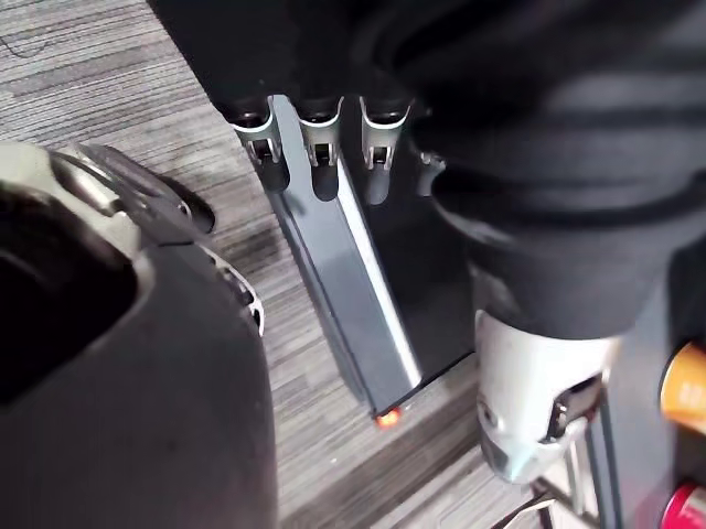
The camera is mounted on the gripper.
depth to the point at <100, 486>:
6.9 centimetres
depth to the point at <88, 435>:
7.1 centimetres
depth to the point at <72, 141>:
47.9 centimetres
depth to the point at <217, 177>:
55.6 centimetres
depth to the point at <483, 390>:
9.7 centimetres
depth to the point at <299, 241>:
48.7 centimetres
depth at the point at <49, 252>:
13.1 centimetres
